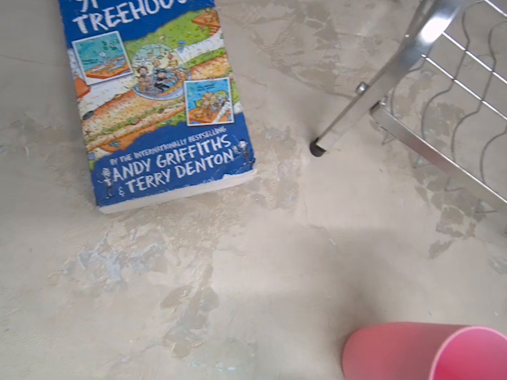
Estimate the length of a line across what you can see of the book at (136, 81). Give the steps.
Actual size ≈ 12.7 cm
Endpoints: (76, 93), (229, 63)
Size in the image = √((229 - 76)² + (93 - 63)²) = 156 px
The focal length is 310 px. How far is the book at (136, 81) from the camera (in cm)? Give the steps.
Distance from the camera = focal length · actual size / size in the image = 310 · 12.7 / 156 = 25.2 cm
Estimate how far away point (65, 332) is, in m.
0.236
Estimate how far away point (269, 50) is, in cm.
31.5
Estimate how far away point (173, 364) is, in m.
0.247
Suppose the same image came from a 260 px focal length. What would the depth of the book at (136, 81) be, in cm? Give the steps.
Distance from the camera = focal length · actual size / size in the image = 260 · 12.7 / 156 = 21.2 cm
